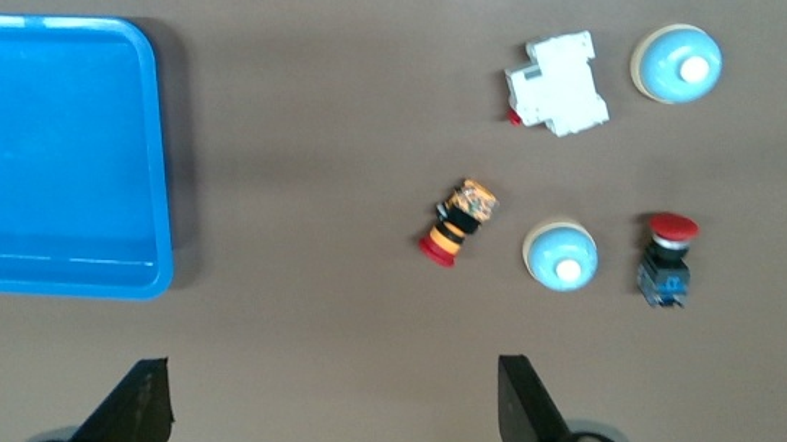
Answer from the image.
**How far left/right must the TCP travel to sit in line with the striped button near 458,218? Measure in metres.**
0.091 m right.

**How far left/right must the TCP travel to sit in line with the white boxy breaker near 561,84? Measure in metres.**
0.165 m right.

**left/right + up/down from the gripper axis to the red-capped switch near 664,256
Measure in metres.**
0.269 m right, 0.057 m down.

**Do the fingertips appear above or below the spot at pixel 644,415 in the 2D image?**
Above.

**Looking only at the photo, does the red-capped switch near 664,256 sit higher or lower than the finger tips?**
Higher.

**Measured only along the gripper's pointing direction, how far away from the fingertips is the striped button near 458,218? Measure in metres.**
Approx. 0.323 m.

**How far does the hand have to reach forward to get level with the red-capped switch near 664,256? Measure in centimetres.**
Approx. 31.0 cm.

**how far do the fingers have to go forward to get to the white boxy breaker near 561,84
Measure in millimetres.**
Approx. 290 mm.

